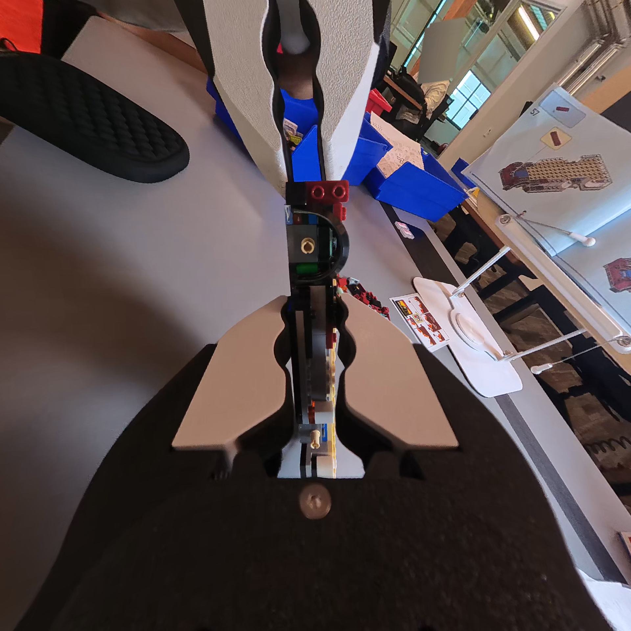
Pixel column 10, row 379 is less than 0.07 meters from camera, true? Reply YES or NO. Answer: NO.
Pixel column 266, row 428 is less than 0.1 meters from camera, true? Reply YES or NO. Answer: YES.
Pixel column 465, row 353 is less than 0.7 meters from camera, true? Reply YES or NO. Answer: YES.
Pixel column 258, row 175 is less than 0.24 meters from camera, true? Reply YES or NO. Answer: NO.
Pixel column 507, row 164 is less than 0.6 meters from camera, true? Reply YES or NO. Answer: YES.
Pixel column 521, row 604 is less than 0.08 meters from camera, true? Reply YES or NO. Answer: YES.
